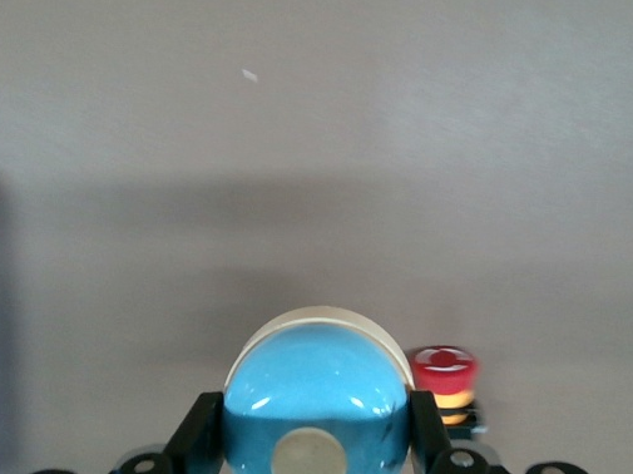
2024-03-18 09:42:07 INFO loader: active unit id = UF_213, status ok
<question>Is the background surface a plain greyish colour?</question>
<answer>Yes, it is.</answer>
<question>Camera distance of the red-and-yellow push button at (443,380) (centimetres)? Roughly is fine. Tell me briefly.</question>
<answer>Looks like 27 cm.</answer>
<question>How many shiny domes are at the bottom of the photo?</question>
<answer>There is one shiny dome.</answer>
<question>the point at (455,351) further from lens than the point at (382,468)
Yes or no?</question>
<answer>yes</answer>
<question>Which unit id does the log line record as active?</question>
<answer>The active unit id is UF_213.</answer>
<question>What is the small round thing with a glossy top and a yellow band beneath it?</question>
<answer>A red push button</answer>
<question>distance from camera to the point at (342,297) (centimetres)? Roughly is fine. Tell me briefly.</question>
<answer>30 cm, roughly.</answer>
